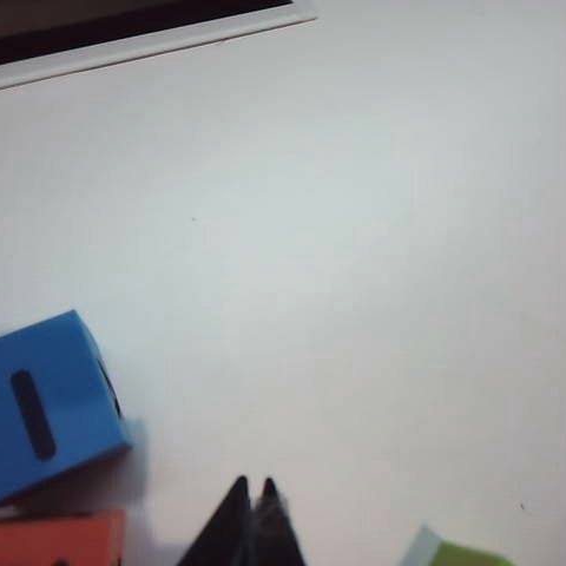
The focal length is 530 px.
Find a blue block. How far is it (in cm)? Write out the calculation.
Pixel: (26, 407)
Opposite edges: (0, 337), (50, 478)
Apparent span = sqrt((50 - 0)^2 + (478 - 337)^2) = 150 px
Actual span ≈ 5.1 cm
Depth = focal length * actual span / apparent span = 530 * 5.1 / 150 = 18.0 cm
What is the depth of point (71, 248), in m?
0.25
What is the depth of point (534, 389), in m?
0.28
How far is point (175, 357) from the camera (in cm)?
24.6
